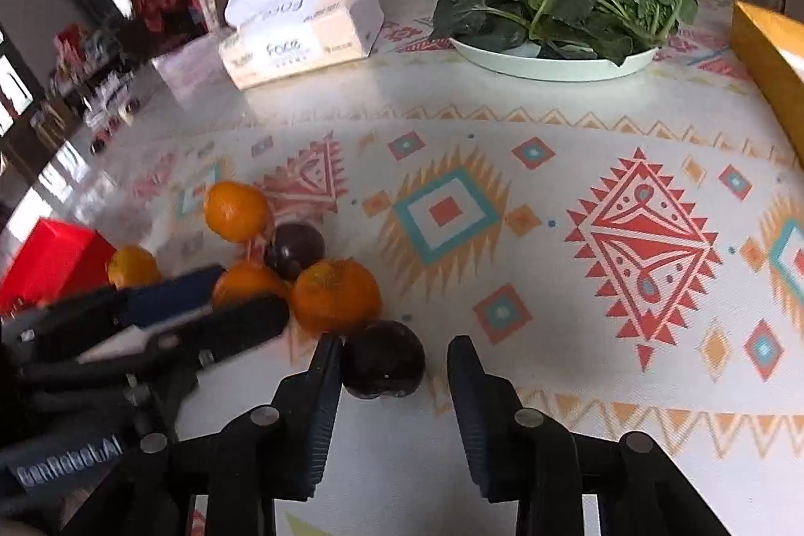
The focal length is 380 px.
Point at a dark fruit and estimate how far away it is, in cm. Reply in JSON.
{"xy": [383, 358], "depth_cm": 11.0}
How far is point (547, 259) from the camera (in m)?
0.14
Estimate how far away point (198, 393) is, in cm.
14.9
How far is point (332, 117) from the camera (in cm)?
24.7
